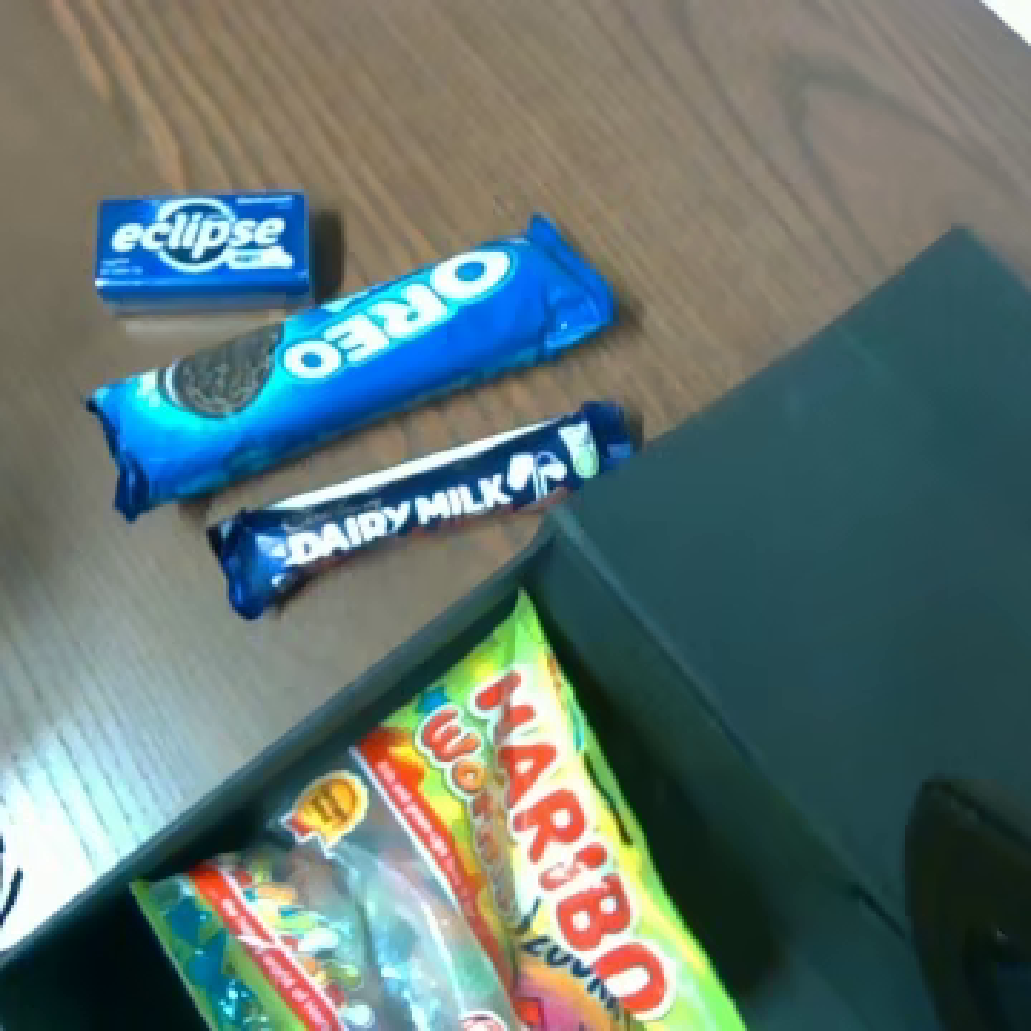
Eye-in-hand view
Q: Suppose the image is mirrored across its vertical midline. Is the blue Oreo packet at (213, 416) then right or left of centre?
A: right
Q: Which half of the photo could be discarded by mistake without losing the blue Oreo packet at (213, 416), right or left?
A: right
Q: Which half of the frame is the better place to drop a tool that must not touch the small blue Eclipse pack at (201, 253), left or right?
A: right
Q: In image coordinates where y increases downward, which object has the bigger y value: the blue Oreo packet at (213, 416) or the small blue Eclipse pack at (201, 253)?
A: the blue Oreo packet
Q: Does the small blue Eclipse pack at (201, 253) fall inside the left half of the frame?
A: yes
